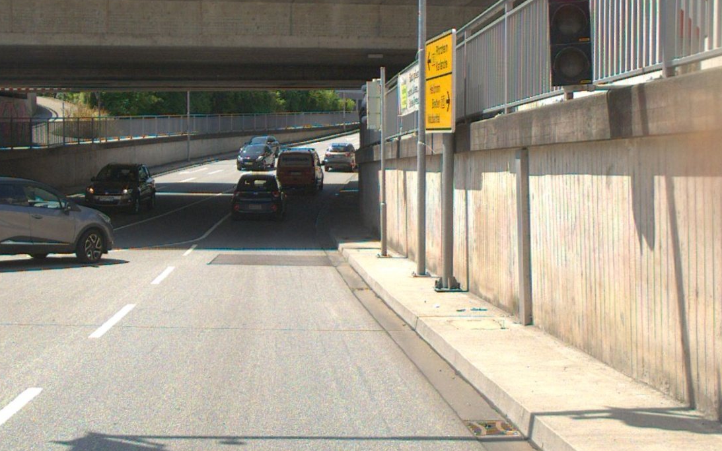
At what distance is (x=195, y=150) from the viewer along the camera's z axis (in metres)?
73.4

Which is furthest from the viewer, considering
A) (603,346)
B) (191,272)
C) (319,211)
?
(319,211)

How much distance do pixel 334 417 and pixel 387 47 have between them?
23.5 meters

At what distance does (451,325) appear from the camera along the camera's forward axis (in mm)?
11250

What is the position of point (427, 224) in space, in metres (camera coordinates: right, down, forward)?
(1.12, -0.03, 18.10)

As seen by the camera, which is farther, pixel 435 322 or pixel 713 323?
pixel 435 322

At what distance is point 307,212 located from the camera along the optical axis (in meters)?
39.1

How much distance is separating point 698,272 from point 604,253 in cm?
182

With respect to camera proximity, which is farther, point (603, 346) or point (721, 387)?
point (603, 346)

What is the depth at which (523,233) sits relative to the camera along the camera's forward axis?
448 inches

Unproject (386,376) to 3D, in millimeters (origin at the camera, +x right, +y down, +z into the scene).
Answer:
(214, 1215, 9064)

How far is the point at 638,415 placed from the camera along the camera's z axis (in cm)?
687

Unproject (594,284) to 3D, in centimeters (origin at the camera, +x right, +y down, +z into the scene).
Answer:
(199, 48, 928)

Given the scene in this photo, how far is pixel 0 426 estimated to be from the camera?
683 cm

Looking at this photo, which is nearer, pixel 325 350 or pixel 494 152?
pixel 325 350

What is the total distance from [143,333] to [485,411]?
4.71m

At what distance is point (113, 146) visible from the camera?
57.8 metres

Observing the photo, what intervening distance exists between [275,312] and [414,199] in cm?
676

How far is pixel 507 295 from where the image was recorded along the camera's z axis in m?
12.6

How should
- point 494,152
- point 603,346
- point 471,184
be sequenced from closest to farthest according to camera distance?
point 603,346
point 494,152
point 471,184

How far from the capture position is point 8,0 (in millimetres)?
27358

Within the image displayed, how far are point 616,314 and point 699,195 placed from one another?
1946 mm

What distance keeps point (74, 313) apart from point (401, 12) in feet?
62.8
